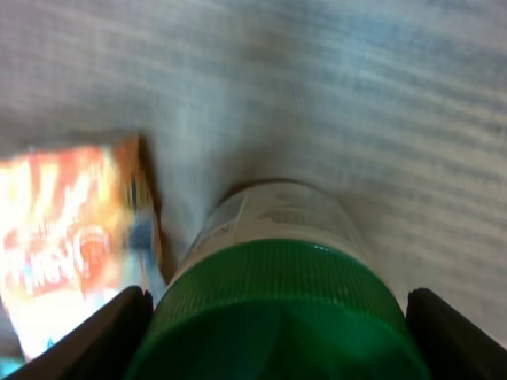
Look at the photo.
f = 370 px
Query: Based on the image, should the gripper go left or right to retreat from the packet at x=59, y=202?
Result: right
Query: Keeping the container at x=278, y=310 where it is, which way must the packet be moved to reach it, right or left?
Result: right
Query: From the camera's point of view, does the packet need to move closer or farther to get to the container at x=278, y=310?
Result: closer
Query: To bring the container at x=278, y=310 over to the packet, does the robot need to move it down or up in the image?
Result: up
